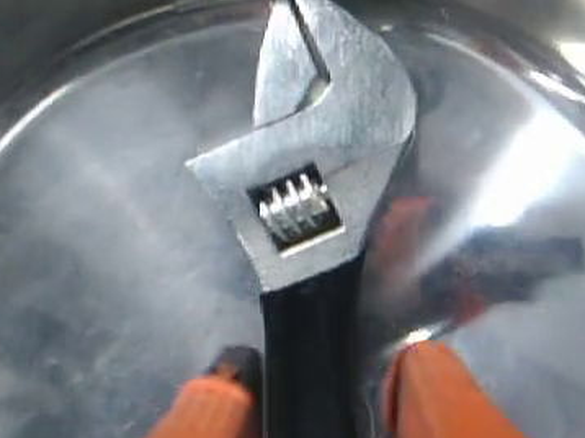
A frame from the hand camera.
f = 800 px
Of pixel <218, 407> and pixel <51, 162>, the more distant from the viewpoint is pixel <51, 162>.
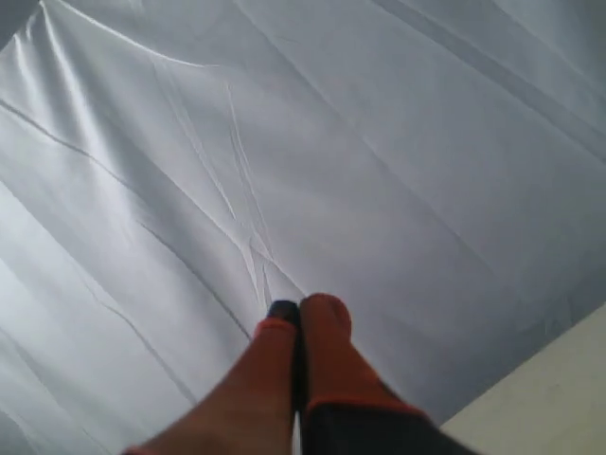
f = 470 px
Of pixel <311, 257> and pixel <542, 76>, the more distant from the viewpoint is pixel <311, 257>.
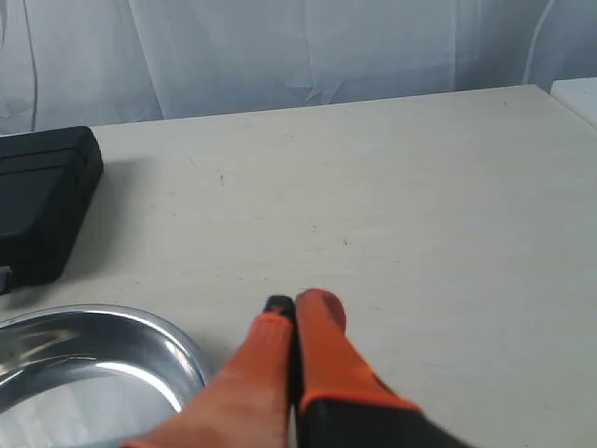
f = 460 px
Of pixel <300, 148> and pixel <178, 57>, the more distant from the viewpoint is pixel <178, 57>.
